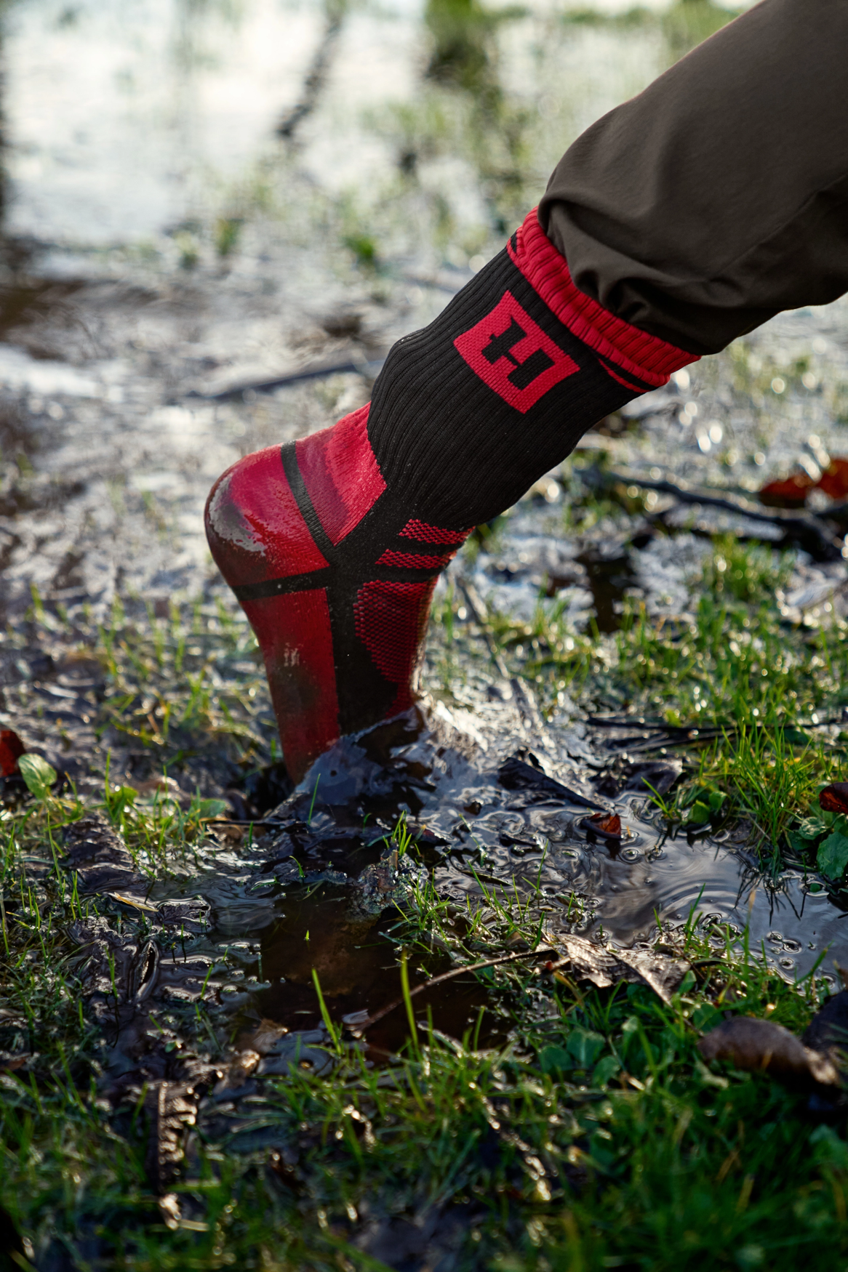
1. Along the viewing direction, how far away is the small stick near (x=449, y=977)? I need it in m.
Somewhere near 0.650 m.
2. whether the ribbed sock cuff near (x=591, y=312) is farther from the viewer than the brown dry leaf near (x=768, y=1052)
yes
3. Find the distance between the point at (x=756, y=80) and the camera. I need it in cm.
62.2 cm.
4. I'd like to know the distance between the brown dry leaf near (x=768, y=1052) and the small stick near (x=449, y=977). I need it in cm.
It's about 15.9 cm.
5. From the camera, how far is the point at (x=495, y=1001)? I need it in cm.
That's 64.5 cm.
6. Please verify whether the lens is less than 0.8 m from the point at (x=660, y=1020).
yes
